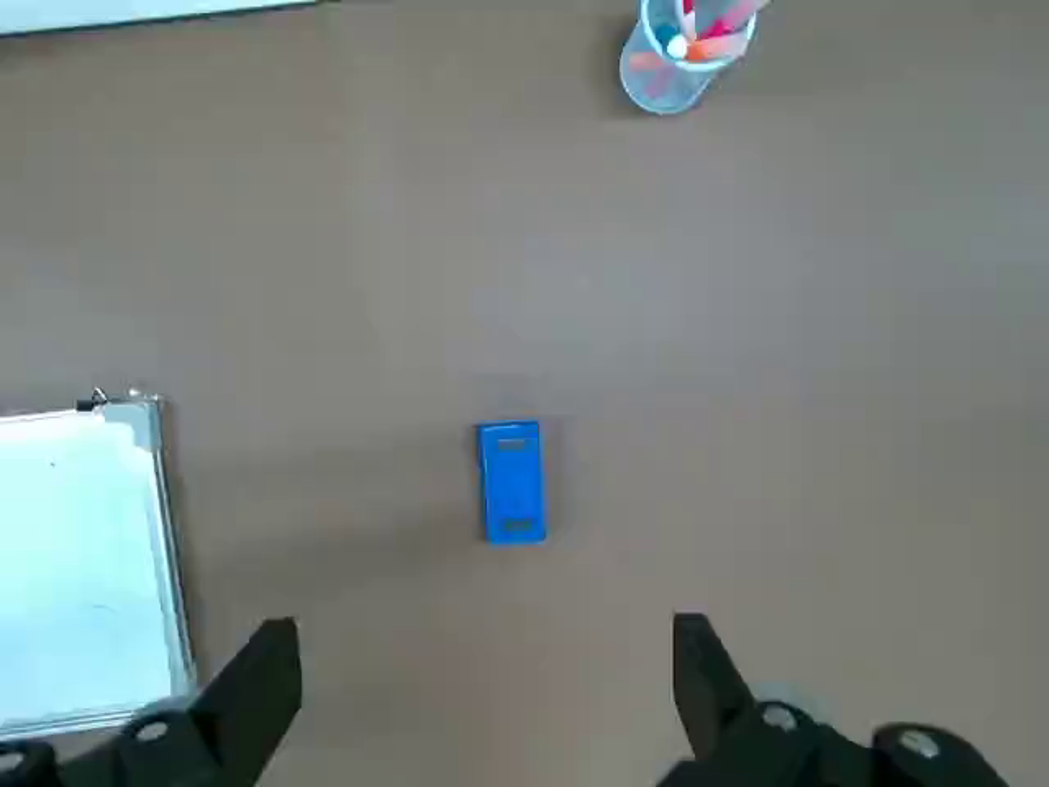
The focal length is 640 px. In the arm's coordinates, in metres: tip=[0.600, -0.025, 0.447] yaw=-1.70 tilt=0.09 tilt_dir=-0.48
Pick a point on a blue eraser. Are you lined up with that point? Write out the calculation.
Blue eraser: at (508, 443)
Spot straight below the gripper: (505, 442)
Gap right in the image ≈ 0.003 m
Gap up in the image ≈ -0.001 m
Image right, in the arm's axes = (cos(yaw), sin(yaw)) = (cos(-1.70), sin(-1.70)) = (-0.129, -0.992)
Image up, in the arm's axes = (-sin(yaw), cos(yaw)) = (0.992, -0.129)
Move = gap right × image right + gap up × image up = 0.003 × (-0.129, -0.992) + (-0.001) × (0.992, -0.129) = (-0.001, -0.003) m
Goal = tip + move = (0.600, -0.025) + (-0.001, -0.003) = (0.599, -0.028) m
Distance to move = √((-0.001)² + (-0.003)²) = 0.003 m
Lined up (within 0.02 m)? 0.003 < 0.02, so yes
